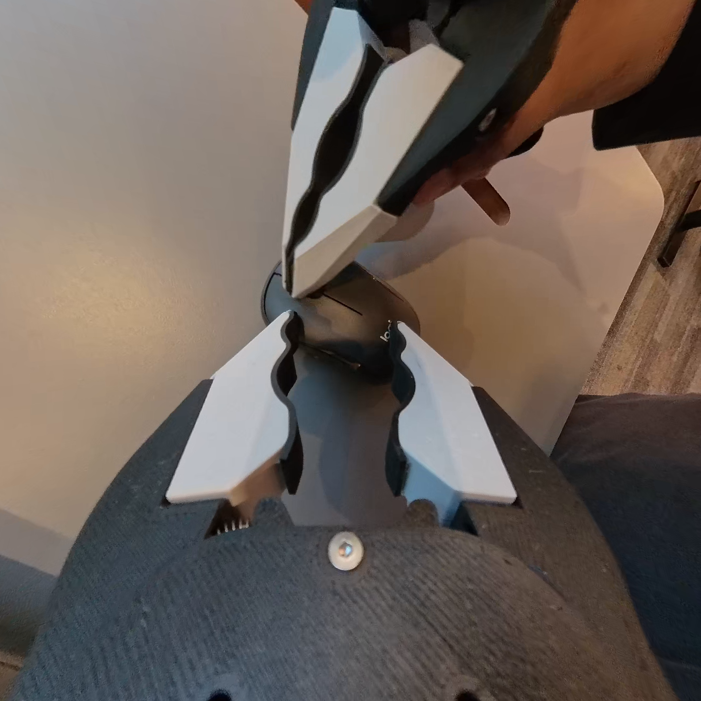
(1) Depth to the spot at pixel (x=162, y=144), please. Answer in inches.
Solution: I'd estimate 5.9 in.
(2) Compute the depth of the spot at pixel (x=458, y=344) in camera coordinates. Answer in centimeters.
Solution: Approximately 21.9 cm.
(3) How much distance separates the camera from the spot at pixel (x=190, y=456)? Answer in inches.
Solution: It's roughly 2.8 in from the lens.
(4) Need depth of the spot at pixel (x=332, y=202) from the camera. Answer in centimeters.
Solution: I'd estimate 11.2 cm.
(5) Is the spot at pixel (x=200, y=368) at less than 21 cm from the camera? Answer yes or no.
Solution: Yes.
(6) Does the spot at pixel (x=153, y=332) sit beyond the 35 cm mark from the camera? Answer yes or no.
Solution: No.
